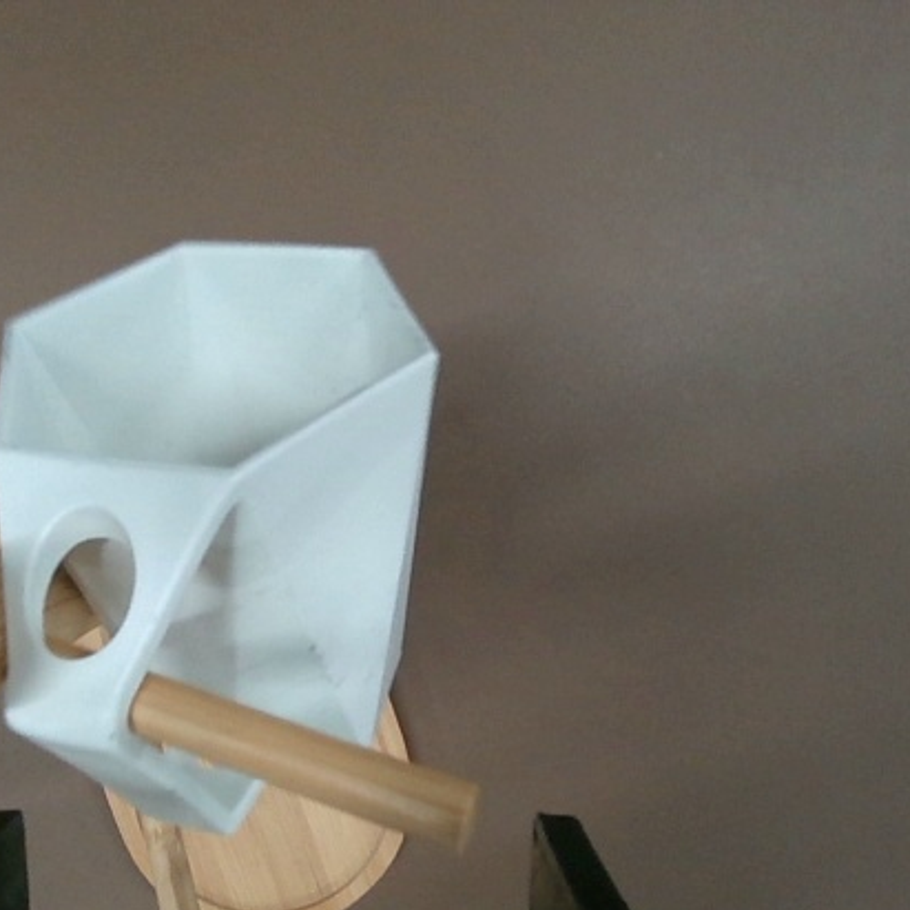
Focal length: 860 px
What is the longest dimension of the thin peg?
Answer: 5.2 centimeters.
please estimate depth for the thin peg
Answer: 12.3 centimeters.
